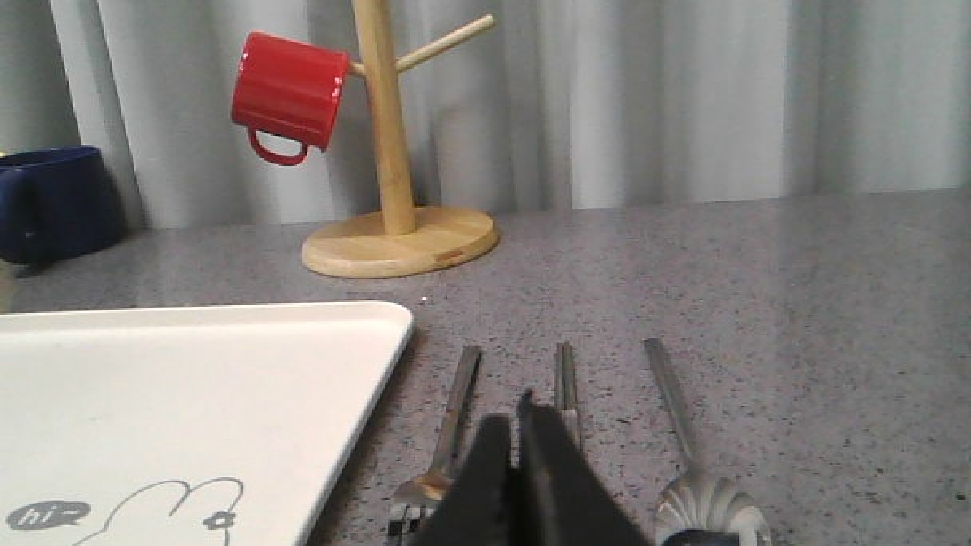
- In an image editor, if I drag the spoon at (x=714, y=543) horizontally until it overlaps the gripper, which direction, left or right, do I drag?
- left
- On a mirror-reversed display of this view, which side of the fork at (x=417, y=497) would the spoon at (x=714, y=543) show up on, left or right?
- left
